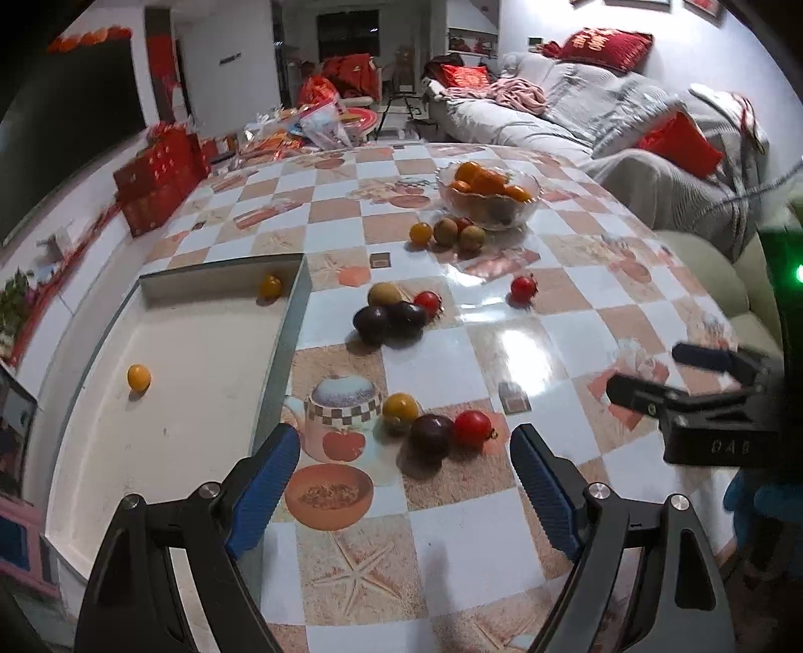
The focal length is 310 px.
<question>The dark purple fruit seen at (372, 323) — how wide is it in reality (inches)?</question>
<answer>Looks like 1.0 in.</answer>
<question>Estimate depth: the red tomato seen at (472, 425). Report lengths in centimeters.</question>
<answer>Its depth is about 17.0 cm.</answer>
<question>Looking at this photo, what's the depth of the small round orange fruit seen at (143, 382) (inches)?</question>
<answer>Its depth is about 7.3 in.</answer>
